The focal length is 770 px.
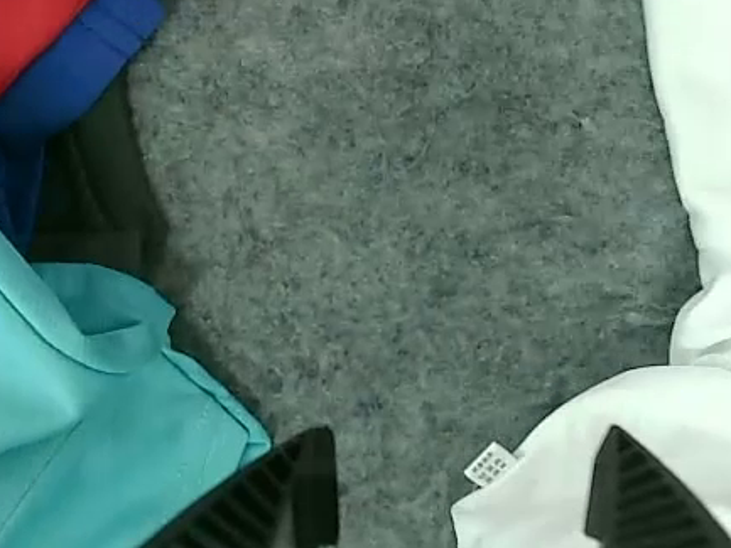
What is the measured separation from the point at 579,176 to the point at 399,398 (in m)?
0.08

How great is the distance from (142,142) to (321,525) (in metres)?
0.14

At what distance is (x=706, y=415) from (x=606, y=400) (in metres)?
0.03

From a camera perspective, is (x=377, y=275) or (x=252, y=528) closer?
(x=252, y=528)

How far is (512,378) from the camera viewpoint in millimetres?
228

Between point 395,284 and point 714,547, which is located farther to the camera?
point 395,284

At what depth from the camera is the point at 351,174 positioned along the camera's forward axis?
0.723ft

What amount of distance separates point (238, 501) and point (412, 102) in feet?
0.46

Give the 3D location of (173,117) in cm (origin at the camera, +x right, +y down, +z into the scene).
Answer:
(-5.4, -4.4, 22.0)

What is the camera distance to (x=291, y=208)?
0.724 ft

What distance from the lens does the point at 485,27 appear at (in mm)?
219

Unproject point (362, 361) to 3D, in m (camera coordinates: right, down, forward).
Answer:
(-0.001, 0.026, 0.227)

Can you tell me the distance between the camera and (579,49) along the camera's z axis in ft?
0.72

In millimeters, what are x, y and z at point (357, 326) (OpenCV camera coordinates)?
(-2, 15, 225)

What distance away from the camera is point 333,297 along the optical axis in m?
0.22

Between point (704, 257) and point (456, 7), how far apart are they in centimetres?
10.2

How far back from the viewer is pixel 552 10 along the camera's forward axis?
0.22 metres

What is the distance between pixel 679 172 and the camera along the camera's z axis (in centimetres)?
22.6

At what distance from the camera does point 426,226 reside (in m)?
0.22

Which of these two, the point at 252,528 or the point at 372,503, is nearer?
the point at 252,528

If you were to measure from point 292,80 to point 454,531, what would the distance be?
0.14 meters
